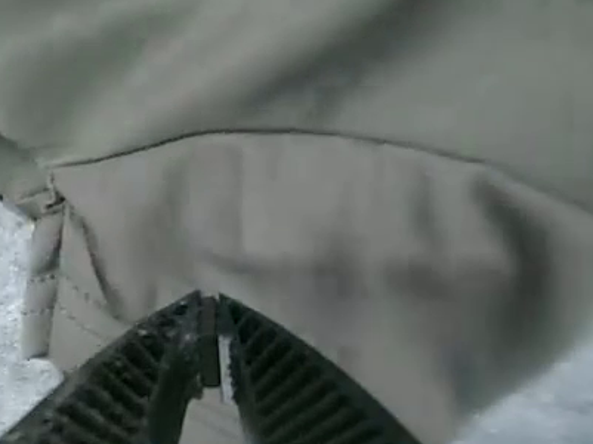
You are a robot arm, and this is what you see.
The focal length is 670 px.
Report the depth value at the spot at pixel 349,22. [centimetres] No need to be exact. Reply in plain English.
Answer:
Somewhere near 15 cm.
What's the range from the camera to the spot at pixel 259,105, in centimetres? No need to be exact. Reply in plain English.
Answer:
That's 16 cm.
distance from camera to the spot at pixel 459,132, in centimetres? No need to be exact. Reply in plain English.
Answer:
Somewhere near 16 cm.
How distant is the spot at pixel 259,105 from the spot at pixel 71,46, in centimetres? No need to be exact. Reply in plain English.
Answer:
The distance is about 5 cm.
I want to know how far the spot at pixel 499,130 is from the camera. [centimetres] No need to be exact. Reply in plain English.
Answer:
Looks like 16 cm.
